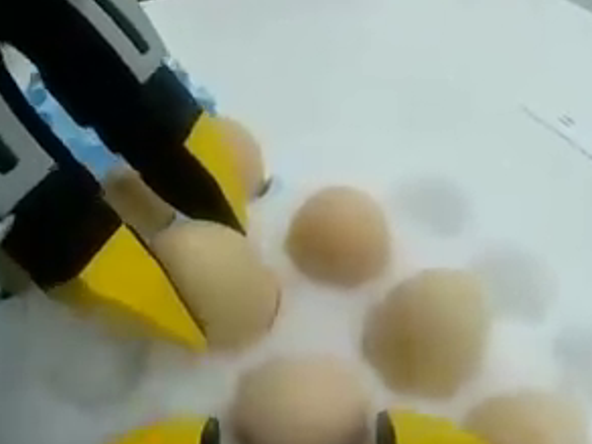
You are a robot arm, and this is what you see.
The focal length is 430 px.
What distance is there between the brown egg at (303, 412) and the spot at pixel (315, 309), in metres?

That's roughly 0.051 metres.

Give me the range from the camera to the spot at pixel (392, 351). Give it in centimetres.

Somewhere near 13.3 centimetres.

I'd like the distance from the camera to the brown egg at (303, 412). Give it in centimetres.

Roughly 10.6 centimetres.

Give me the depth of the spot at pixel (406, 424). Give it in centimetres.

9.8 centimetres.

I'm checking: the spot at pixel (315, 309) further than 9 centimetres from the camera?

Yes.

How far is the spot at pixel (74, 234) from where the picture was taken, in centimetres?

Approximately 9.2 centimetres.

